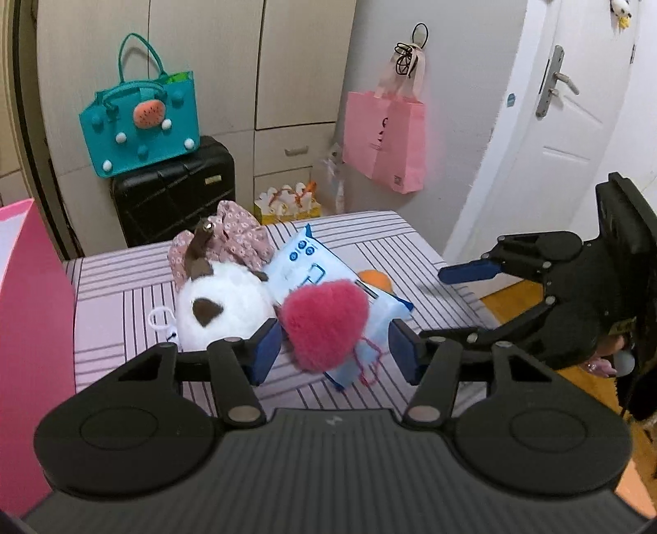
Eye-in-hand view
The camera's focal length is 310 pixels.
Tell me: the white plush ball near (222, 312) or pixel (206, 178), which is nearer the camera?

white plush ball near (222, 312)

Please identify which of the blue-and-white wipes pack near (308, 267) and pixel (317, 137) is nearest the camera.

blue-and-white wipes pack near (308, 267)

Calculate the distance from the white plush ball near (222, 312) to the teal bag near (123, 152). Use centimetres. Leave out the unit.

67.3

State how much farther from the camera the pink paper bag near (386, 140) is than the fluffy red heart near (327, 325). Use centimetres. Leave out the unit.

64.8

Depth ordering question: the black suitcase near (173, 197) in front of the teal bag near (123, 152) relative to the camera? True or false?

false

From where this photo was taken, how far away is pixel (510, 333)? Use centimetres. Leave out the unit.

17.1

